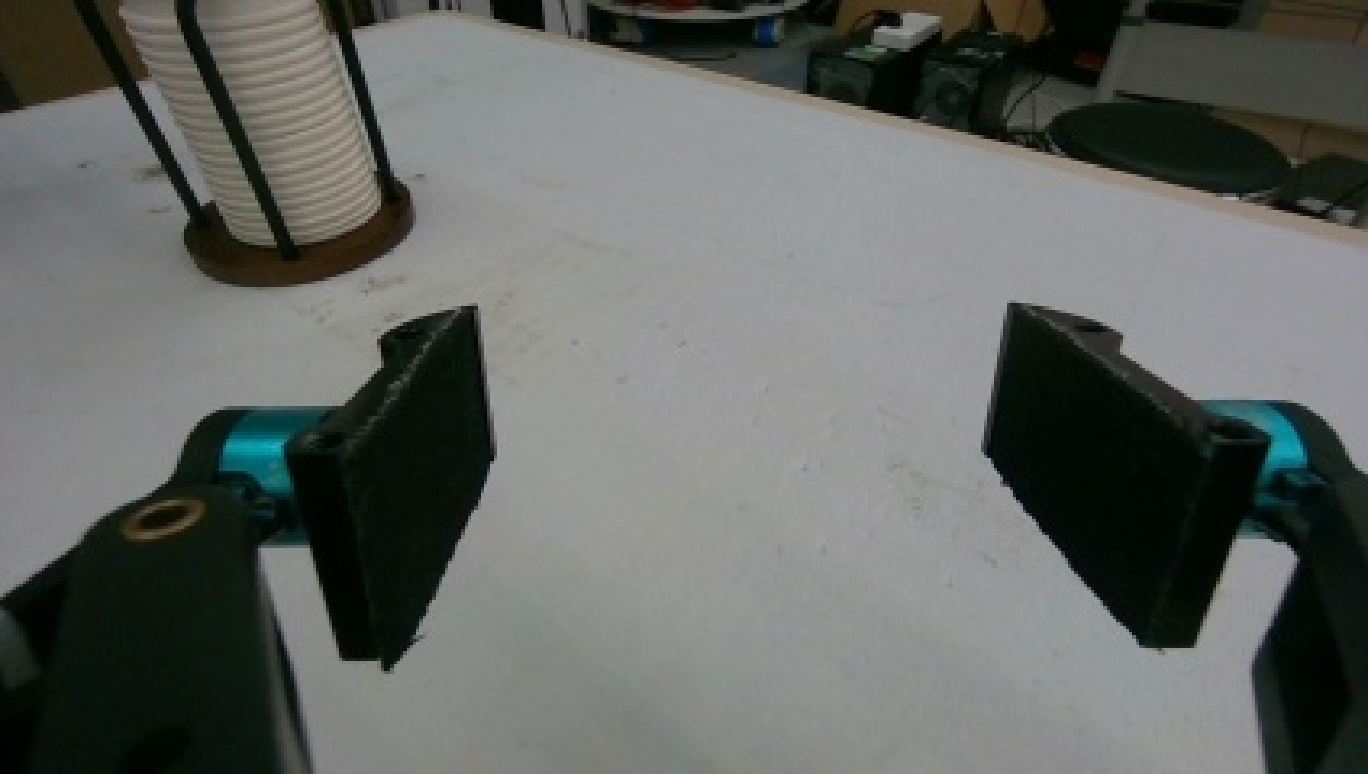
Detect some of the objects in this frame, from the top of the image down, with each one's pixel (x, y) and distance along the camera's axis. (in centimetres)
- stack of paper cups: [279, 66], 28.8 cm
- black round stool: [1185, 146], 94.3 cm

